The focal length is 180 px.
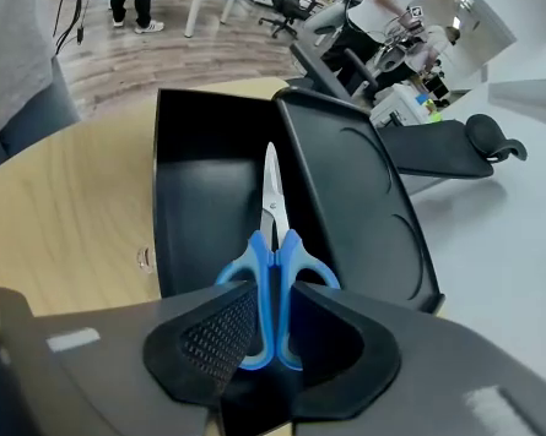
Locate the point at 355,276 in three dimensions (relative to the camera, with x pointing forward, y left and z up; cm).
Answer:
(12.3, -5.7, -4.2)

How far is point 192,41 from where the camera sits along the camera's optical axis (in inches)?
48.60

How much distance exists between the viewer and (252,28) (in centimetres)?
169.2

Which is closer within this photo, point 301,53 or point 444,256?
point 301,53

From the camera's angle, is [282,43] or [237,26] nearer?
[237,26]

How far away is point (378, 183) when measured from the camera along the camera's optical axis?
16.8 centimetres

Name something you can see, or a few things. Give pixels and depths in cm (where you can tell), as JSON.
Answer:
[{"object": "lid", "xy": [356, 206], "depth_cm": 14.3}, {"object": "open black container", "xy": [196, 194]}, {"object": "blue-handled scissors", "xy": [273, 255]}]

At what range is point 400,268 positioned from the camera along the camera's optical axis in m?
0.148

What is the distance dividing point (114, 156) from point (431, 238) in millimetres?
867

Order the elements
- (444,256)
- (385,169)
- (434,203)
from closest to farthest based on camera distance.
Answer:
(385,169), (444,256), (434,203)

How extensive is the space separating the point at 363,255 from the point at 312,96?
0.147 m

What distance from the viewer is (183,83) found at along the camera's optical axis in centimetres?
108.5

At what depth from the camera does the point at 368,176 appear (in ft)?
0.536

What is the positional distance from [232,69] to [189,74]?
40.8 cm

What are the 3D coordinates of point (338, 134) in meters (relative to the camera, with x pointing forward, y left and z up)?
(0.162, -0.063, 0.081)

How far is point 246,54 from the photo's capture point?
1460mm

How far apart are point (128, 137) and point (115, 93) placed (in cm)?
137.4

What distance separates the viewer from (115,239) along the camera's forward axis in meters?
0.138
